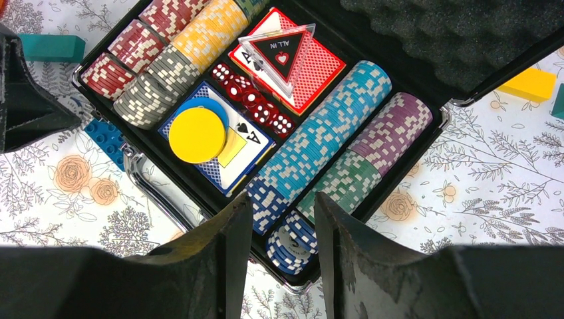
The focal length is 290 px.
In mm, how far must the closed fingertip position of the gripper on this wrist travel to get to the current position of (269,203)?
87

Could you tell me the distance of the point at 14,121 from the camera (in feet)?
0.780

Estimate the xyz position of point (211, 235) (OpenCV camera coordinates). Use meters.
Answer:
(-0.022, 0.022, 0.087)

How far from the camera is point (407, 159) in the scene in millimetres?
243

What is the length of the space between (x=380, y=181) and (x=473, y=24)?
0.425 feet

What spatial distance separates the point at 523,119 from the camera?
0.276m

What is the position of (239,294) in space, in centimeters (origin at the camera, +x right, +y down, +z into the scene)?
(-1.7, 4.9, 10.6)

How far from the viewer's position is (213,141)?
0.251 meters

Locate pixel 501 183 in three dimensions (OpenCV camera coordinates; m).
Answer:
(0.205, 0.020, 0.270)

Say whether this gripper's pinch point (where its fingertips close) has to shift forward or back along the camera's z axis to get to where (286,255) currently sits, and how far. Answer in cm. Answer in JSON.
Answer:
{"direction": "forward", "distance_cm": 8.0}

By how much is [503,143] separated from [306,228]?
0.211 meters

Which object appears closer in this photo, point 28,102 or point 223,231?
point 223,231

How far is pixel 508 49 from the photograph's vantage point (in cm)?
18.6

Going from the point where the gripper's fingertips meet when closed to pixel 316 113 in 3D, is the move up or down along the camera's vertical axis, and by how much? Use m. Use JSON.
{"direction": "up", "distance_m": 0.061}

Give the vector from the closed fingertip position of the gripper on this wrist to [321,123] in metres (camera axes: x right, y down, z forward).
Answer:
(0.031, -0.050, 0.090)

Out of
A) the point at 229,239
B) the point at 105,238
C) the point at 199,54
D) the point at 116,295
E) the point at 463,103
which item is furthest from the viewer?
the point at 105,238

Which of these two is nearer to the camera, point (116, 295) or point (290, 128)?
point (116, 295)

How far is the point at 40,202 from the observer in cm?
29.5

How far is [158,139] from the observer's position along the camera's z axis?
0.262 meters

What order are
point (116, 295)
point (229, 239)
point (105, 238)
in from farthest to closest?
point (105, 238) → point (229, 239) → point (116, 295)

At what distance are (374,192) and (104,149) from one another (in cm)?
26.3

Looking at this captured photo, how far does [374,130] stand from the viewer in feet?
0.784

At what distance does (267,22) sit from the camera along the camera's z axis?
27.4cm

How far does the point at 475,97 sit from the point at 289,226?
178 mm

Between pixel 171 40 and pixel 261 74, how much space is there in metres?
0.093

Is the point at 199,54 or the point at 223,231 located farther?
the point at 199,54

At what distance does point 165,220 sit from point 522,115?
0.365m
